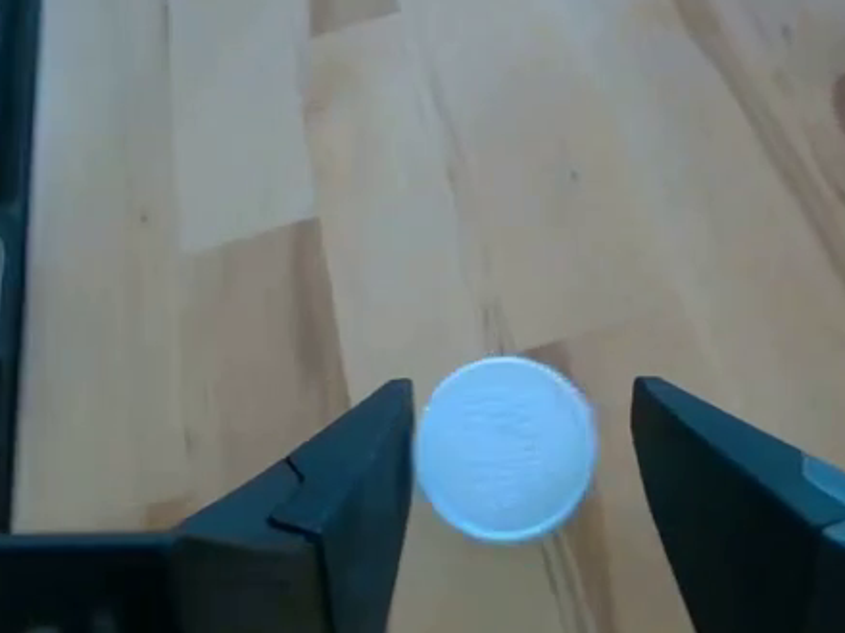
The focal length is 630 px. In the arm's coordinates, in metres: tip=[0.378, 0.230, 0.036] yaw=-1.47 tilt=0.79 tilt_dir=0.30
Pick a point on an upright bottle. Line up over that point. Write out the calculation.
Upright bottle: pixel (506, 445)
Going straight down, the gripper lands at: (535, 403)
Error right in the picture ≈ -0.003 m
Error up in the picture ≈ -0.010 m
Picture right, in the arm's axes = (cos(yaw), sin(yaw)) = (cos(-1.47), sin(-1.47)) = (0.101, -0.995)
Picture up, in the arm's axes = (-sin(yaw), cos(yaw)) = (0.995, 0.101)
Move = error right × picture right + error up × picture up = -0.003 × (0.101, -0.995) + (-0.010) × (0.995, 0.101) = (-0.010, 0.002) m
Goal = tip + move = (0.378, 0.230) + (-0.010, 0.002) = (0.368, 0.232) m
Length of the move = √((-0.010)² + 0.002²) = 0.010 m
Lined up before moving (within 0.02 m)? 0.010 < 0.02, so yes
